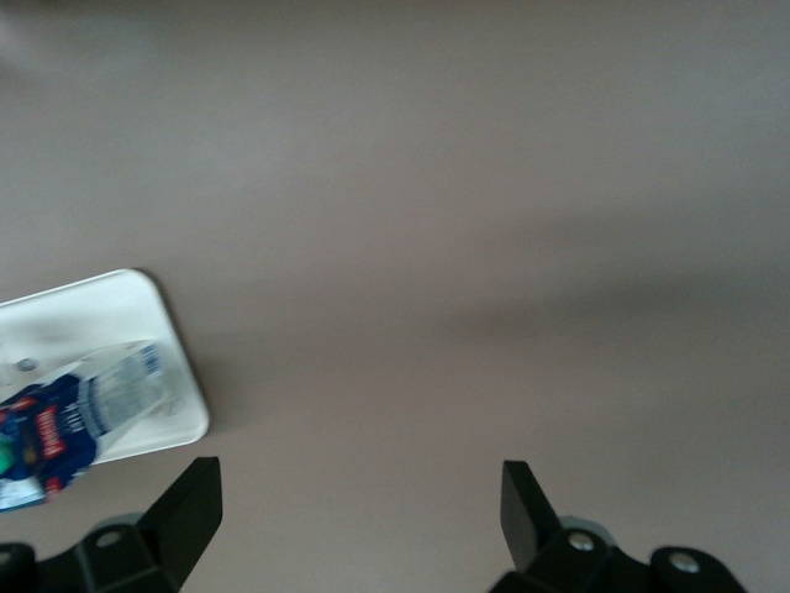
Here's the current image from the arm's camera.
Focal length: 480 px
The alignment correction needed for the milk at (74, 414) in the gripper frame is 27 centimetres to the left and 7 centimetres down.
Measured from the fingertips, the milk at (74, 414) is 38 centimetres away.
